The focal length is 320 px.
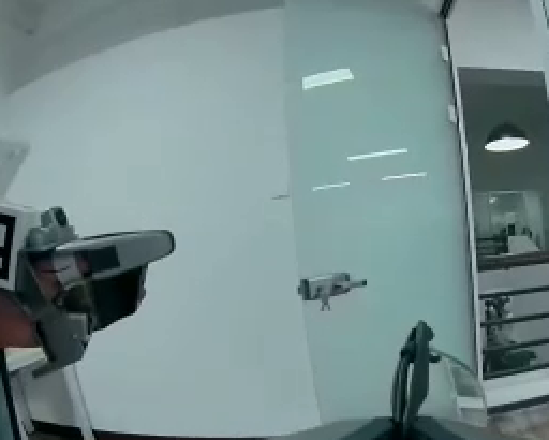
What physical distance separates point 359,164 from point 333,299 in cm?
57.9

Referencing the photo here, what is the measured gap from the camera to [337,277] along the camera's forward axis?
1.118m

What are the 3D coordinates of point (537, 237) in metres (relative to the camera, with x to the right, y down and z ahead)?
(1.945, 0.081, 1.905)

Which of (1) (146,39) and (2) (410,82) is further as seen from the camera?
(1) (146,39)

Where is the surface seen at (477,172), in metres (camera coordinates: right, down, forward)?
(1.454, -0.397, 2.083)

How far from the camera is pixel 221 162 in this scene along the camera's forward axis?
185.7cm

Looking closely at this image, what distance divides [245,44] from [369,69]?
2.670 ft

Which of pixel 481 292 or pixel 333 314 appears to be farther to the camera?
pixel 481 292

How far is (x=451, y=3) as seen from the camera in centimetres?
129.5

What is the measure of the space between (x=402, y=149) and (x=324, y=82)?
44.6 cm

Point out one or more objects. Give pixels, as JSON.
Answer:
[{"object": "glasses", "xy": [412, 355]}]

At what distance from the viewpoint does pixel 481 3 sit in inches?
65.08

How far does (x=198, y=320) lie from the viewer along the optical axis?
6.076 feet

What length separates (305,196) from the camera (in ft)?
3.970

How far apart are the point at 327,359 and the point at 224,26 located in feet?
6.259

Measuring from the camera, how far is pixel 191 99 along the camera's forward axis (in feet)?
6.364

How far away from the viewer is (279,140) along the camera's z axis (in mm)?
1771

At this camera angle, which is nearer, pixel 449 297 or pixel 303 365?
pixel 449 297
